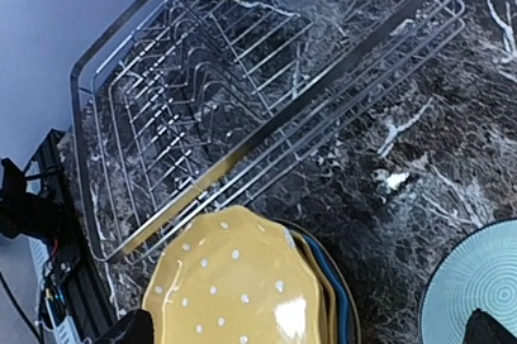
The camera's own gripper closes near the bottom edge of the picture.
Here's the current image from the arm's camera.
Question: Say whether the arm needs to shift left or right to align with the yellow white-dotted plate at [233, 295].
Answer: left

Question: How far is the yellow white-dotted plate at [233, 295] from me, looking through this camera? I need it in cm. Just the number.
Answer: 31.3

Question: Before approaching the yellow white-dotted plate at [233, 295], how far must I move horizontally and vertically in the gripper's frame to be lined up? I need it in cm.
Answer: 5.8 to the left, 17.0 down

